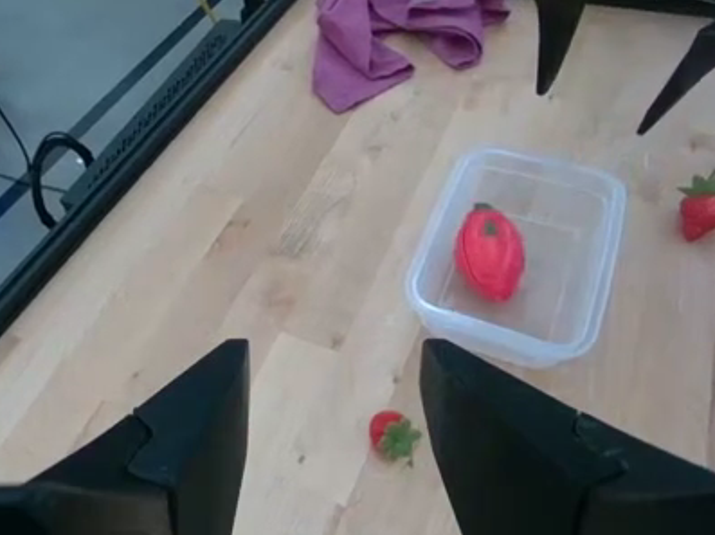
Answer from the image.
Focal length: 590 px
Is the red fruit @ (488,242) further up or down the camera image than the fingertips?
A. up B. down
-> A
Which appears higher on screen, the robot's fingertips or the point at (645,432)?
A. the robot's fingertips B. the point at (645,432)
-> A
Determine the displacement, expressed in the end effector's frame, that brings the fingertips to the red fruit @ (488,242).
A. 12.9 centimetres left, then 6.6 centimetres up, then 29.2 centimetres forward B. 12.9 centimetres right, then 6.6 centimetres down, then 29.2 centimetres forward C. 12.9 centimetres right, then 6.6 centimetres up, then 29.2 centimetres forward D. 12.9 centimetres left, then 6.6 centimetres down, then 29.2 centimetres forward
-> B
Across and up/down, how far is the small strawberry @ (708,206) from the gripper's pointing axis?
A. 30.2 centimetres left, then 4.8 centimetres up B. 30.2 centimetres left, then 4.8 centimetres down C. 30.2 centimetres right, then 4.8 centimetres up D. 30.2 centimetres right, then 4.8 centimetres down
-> D
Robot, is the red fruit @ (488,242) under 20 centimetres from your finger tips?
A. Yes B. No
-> B
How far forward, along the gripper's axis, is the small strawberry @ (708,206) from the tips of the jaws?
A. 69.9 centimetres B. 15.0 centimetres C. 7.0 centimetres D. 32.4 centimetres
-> D
